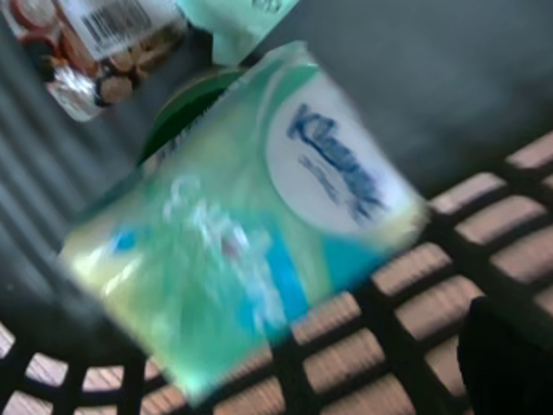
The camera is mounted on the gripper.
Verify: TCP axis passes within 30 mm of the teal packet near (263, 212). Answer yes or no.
yes
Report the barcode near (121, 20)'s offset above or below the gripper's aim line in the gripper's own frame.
up by 27 mm
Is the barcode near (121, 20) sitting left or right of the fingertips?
left
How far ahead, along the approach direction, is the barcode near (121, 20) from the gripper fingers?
roughly 117 mm
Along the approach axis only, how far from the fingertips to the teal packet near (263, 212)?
roughly 26 mm
